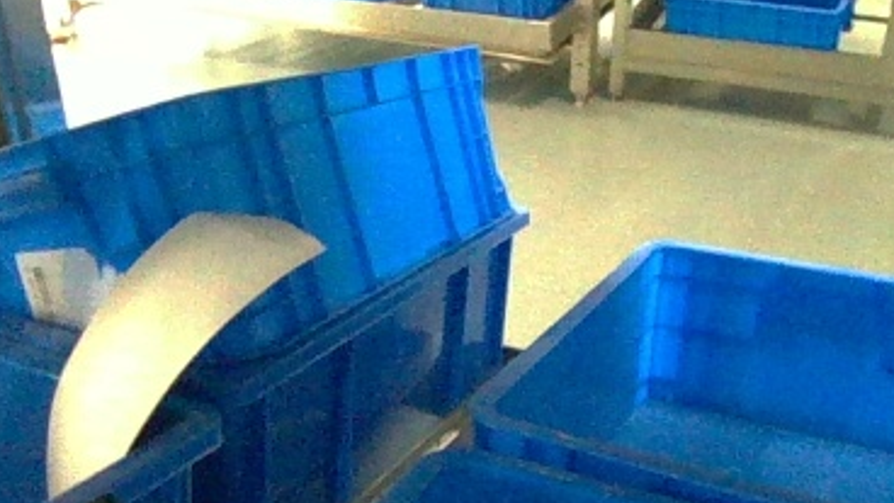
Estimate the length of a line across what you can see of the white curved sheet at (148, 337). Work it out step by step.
Actual size ≈ 17.0 cm
Opposite edges: (46, 444), (265, 216)
Apparent size = √((265 − 46)² + (444 − 216)²) = 316 px
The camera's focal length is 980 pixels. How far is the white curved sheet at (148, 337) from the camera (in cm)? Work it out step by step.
Distance from the camera = focal length × actual size / apparent size = 980 × 17.0 / 316 = 52.7 cm
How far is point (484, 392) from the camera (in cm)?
56.5
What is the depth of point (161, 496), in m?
0.490
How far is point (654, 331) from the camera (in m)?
0.888
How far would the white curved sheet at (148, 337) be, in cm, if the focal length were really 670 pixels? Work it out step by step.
Distance from the camera = focal length × actual size / apparent size = 670 × 17.0 / 316 = 36.0 cm
